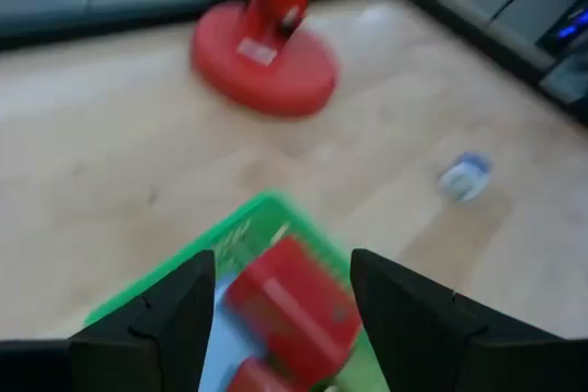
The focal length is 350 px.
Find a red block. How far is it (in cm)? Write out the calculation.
Location: (291, 303)
Opposite edges: (253, 261), (344, 361)
Span in pixels = √((344 − 253)² + (361 − 261)²) = 135 px
Physical span ≈ 5.5 cm
Distance = focal length × physical span ÷ span in pixels = 350 × 5.5 ÷ 135 = 14.3 cm
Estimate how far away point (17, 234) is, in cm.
19.3
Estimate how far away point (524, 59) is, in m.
0.545
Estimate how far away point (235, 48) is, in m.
0.313
